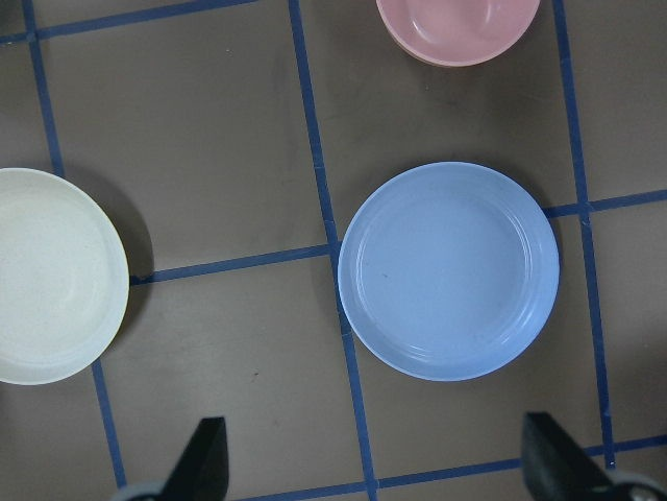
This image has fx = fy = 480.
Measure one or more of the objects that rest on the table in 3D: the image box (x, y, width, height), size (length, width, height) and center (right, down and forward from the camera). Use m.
- white plate: [338, 162, 221, 219]; [0.196, 0.195, 0.020]; [0.104, 0.020, 0.454] m

